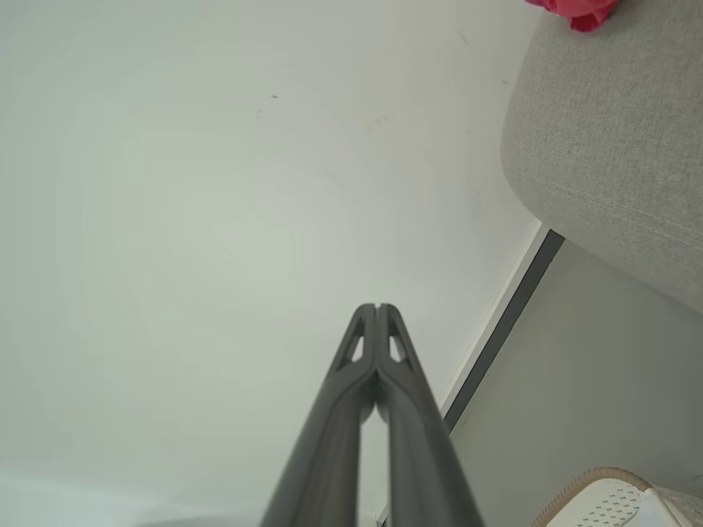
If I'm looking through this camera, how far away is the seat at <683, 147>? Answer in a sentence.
The depth of the seat at <683, 147> is 17 centimetres.
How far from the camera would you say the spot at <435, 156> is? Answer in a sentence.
The spot at <435, 156> is at a depth of 62 centimetres.
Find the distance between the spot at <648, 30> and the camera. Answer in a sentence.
Seen from the camera, the spot at <648, 30> lies at a depth of 19 centimetres.
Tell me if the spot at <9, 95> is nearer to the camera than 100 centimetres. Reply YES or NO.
YES.
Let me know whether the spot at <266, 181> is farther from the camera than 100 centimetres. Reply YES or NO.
NO.
